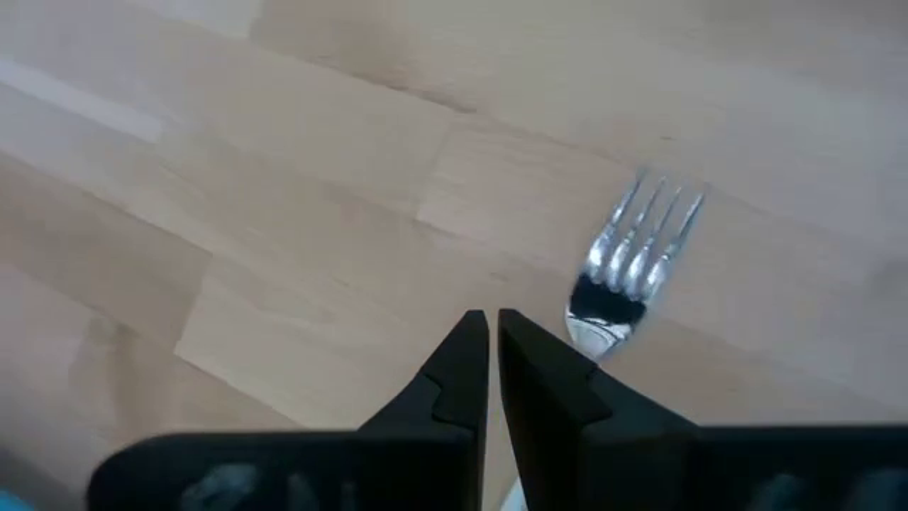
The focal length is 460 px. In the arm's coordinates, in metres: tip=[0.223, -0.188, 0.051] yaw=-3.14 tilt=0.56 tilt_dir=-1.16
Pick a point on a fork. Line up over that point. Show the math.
Fork: pixel (622, 277)
Where the gripper would land: (522, 329)
Offset right in the image ≈ 0.037 m
Offset up in the image ≈ 0.019 m
Image right, in the arm's axes = (cos(yaw), sin(yaw)) = (cos(-3.14), sin(-3.14)) = (-1.000, -0.002)
Image up, in the arm's axes = (-sin(yaw), cos(yaw)) = (0.002, -1.000)
Move = offset right × image right + offset up × image up = 0.037 × (-1.000, -0.002) + 0.019 × (0.002, -1.000) = (-0.037, -0.019) m
Target = tip + move = (0.223, -0.188) + (-0.037, -0.019) = (0.186, -0.207) m
Distance to move = √((-0.037)² + (-0.019)²) = 0.042 m
Lined up before the move (within 0.02 m)? 0.042 ≥ 0.02, so no
